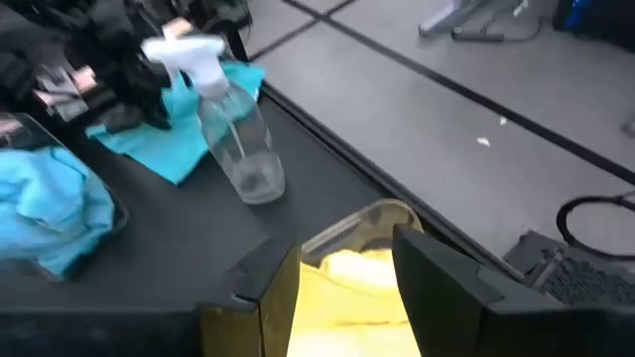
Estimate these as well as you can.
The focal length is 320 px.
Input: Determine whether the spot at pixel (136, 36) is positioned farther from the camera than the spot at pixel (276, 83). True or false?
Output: false
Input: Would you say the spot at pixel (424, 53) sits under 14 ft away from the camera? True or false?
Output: true
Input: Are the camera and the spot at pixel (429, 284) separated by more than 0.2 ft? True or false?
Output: true
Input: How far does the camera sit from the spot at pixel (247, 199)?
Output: 1.6 ft
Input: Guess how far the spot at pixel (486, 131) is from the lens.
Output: 5.1 ft
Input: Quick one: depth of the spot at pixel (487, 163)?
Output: 4.8 ft
